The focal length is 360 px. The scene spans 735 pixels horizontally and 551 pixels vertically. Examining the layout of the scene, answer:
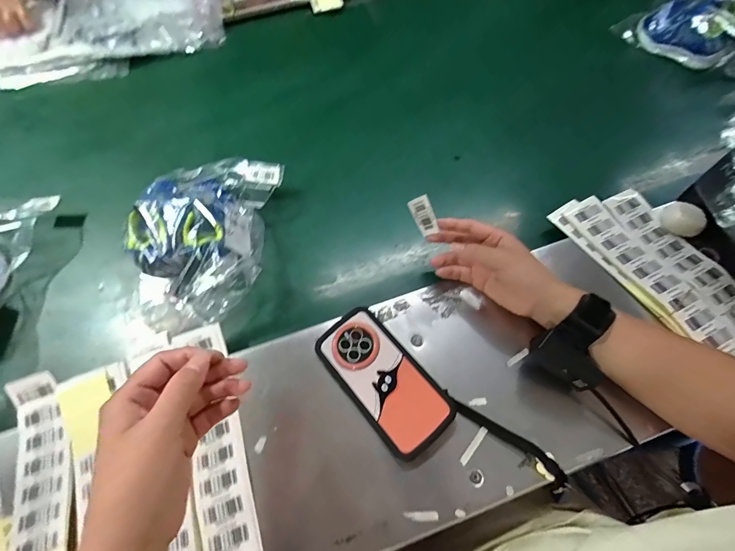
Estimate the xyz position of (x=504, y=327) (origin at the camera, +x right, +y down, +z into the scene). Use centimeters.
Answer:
(17.5, 6.7, 45.5)

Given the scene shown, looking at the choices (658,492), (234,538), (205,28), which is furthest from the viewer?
(658,492)

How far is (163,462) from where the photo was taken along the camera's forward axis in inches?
8.57

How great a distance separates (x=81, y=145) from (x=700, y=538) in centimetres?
95.0

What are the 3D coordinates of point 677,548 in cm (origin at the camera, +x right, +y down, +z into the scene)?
(21.8, 19.2, 25.0)

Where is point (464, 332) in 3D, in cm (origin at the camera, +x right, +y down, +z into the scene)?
(12.0, 7.0, 43.8)

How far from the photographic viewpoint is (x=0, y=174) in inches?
24.49

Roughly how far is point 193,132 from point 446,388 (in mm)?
656

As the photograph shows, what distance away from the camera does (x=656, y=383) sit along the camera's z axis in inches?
13.85

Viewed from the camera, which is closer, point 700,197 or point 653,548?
point 653,548

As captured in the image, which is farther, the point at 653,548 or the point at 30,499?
the point at 30,499

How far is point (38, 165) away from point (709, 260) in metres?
1.04

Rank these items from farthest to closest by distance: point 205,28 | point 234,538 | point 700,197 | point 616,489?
point 205,28, point 616,489, point 700,197, point 234,538

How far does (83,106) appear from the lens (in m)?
0.70

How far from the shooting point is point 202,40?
77.9 centimetres

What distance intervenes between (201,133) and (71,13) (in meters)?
0.41

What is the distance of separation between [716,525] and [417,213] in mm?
371

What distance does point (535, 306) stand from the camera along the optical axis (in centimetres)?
39.9

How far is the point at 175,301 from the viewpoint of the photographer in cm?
46.5

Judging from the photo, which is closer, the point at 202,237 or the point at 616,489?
the point at 202,237

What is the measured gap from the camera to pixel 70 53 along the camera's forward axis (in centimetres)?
74.8

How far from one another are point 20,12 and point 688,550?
1.34 m

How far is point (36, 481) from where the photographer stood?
37.0cm
